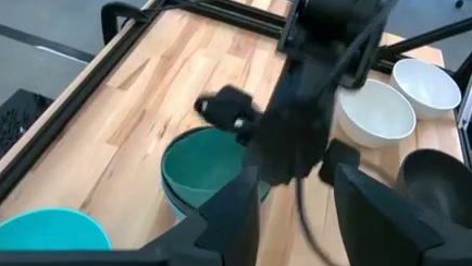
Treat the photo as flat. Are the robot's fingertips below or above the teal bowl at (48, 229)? Above.
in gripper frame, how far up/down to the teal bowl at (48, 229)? 0.212 m down.
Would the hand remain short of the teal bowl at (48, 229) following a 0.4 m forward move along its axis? No.
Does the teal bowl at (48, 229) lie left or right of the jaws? Left.
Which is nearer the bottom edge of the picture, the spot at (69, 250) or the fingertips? The spot at (69, 250).
